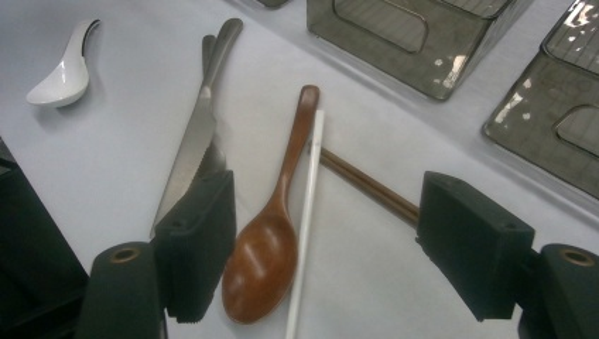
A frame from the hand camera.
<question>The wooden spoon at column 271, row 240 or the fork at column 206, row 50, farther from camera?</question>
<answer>fork</answer>
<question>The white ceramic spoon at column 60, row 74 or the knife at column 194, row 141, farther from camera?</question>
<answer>white ceramic spoon</answer>
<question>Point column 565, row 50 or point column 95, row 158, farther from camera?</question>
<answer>point column 95, row 158</answer>
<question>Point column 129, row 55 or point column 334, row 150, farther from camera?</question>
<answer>point column 129, row 55</answer>
